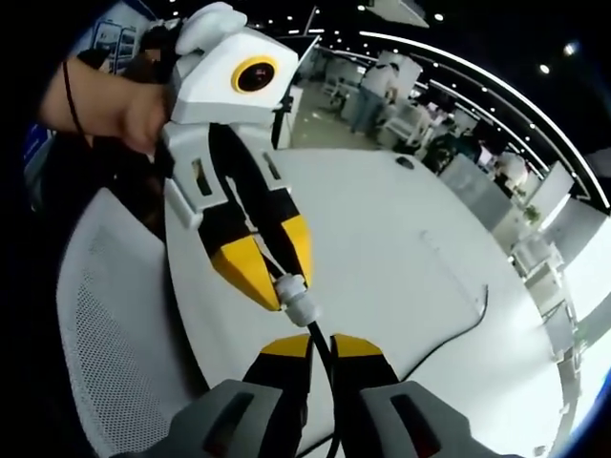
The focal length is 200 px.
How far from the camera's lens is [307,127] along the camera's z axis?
277.2cm

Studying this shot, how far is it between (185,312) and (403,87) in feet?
16.415

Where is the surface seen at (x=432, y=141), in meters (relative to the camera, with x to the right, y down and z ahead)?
(1.505, -1.221, 2.053)

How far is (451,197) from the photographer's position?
0.823 meters

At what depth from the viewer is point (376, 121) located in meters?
3.027

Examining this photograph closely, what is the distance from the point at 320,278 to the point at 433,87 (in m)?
3.630

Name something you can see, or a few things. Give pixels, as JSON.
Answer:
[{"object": "cable", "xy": [319, 342]}]

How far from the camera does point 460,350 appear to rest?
11.98 inches

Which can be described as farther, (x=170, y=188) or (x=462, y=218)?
(x=462, y=218)

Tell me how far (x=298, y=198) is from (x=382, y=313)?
12.02 inches

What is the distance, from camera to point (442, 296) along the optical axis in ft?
1.288

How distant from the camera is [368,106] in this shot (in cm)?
278.7

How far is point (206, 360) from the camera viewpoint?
0.204 meters

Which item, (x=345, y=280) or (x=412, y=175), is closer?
(x=345, y=280)

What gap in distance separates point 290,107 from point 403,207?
51.2 centimetres

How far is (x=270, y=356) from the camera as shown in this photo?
7.5 cm

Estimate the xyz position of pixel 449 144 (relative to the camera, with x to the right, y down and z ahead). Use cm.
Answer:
(161.9, -112.0, 185.8)

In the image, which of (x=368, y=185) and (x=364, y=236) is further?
(x=368, y=185)
